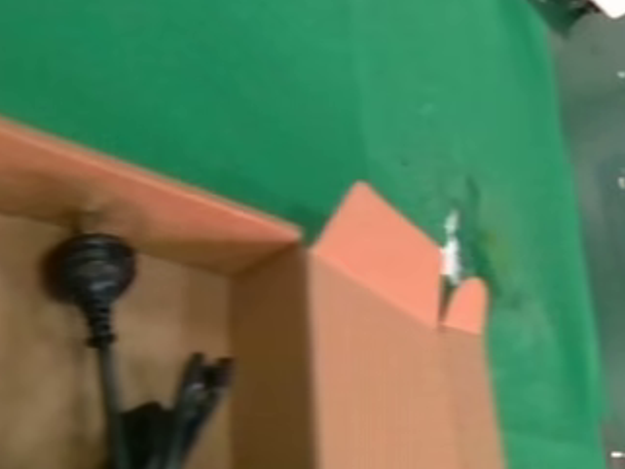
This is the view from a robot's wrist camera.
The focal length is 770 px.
Prompt: Is the distance from the camera to the surface at [622, 329] greater than the distance to the surface at [141, 160]?
A: Yes
B: No
Response: A

Prompt: Give me the range from the camera to the surface at [281, 111].
A: 19.2cm
B: 30.0cm
C: 46.9cm
Response: C

Prompt: The surface at [624, 43] or the surface at [567, 259]: which one is farther away from the camera?
A: the surface at [567, 259]
B: the surface at [624, 43]
Response: B

Prompt: Need depth of the surface at [330, 152] from the camera.
A: 48.9cm
B: 13.1cm
C: 20.4cm
D: 31.6cm
Response: A

Prompt: Find the depth of the surface at [359, 271].
A: 25.0cm
B: 40.9cm
Response: B

